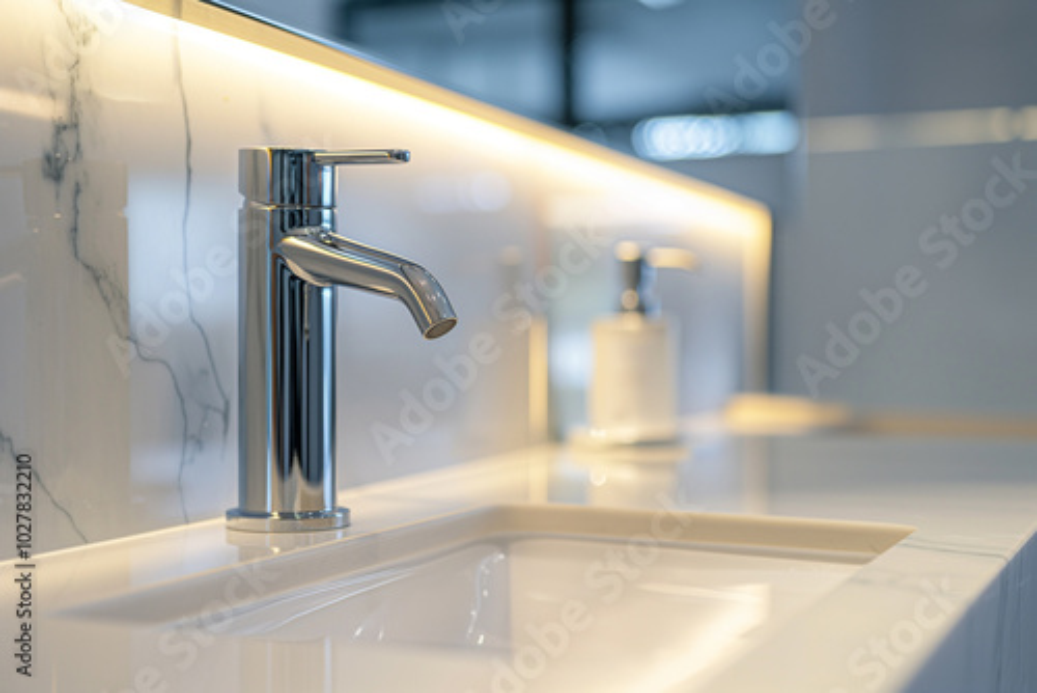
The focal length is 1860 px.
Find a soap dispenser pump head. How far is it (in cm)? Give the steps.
Location: (646, 272)
Edge pixels: (621, 297), (677, 247)
Apparent size = sqrt((677 - 621)**2 + (297 - 247)**2) = 75 px
Actual size ~ 5.9 cm
Depth = focal length * actual size / apparent size = 1860 * 5.9 / 75 = 146.3 cm
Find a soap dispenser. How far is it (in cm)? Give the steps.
Location: (637, 355)
Edge pixels: (627, 442), (648, 250)
Apparent size = sqrt((648 - 627)**2 + (442 - 250)**2) = 193 px
Actual size ~ 15.1 cm
Depth = focal length * actual size / apparent size = 1860 * 15.1 / 193 = 145.5 cm
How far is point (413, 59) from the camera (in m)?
1.204
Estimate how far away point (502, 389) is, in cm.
139.6
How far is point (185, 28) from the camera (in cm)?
107.5
